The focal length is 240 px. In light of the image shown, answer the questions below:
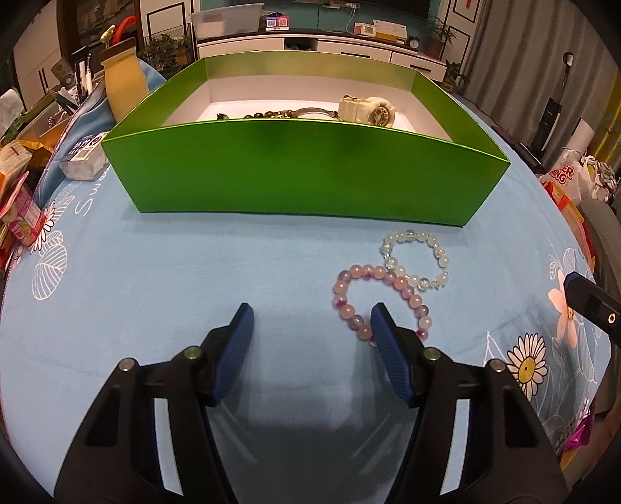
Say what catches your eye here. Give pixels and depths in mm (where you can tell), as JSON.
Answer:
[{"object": "pink bead bracelet", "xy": [344, 301]}, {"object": "clear plastic case", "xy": [84, 161]}, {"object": "clear bead bracelet", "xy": [439, 252]}, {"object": "green box", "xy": [303, 167], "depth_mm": 129}, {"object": "white watch", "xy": [369, 111], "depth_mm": 205}, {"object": "yellow bottle", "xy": [122, 85]}]

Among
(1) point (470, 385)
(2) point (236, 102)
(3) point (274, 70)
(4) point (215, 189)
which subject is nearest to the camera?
(1) point (470, 385)

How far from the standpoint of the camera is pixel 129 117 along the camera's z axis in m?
0.119

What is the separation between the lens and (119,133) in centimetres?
11.3

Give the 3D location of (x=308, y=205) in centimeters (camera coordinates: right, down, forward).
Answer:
(-0.1, -2.7, 15.7)

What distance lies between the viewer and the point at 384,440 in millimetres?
89

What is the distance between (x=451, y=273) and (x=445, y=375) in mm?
105

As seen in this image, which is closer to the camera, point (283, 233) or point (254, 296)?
point (254, 296)

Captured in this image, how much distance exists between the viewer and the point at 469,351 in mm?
117

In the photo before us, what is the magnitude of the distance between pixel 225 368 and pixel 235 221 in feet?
0.348

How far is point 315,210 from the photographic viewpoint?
0.161 m

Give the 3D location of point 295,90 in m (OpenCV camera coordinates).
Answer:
(-0.019, -0.198, 0.258)

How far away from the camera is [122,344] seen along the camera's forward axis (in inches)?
4.06

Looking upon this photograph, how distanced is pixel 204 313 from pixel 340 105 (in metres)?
0.237

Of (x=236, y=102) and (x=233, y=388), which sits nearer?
(x=233, y=388)

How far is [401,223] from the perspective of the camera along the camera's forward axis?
16.9 centimetres

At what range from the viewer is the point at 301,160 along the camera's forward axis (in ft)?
0.408

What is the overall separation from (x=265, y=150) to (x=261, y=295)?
80 mm
